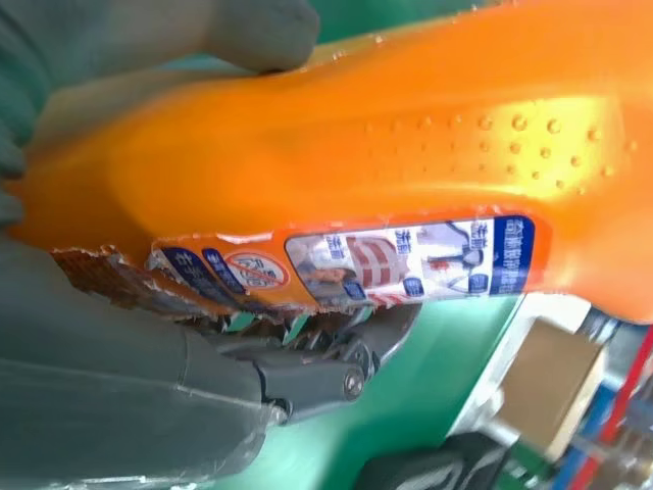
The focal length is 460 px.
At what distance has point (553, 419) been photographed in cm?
80.9

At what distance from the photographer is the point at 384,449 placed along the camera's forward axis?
1.867ft

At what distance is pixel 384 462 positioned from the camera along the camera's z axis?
54.8cm

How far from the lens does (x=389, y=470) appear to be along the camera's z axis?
538 mm

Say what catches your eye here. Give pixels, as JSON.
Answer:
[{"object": "bottle", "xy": [462, 153]}]
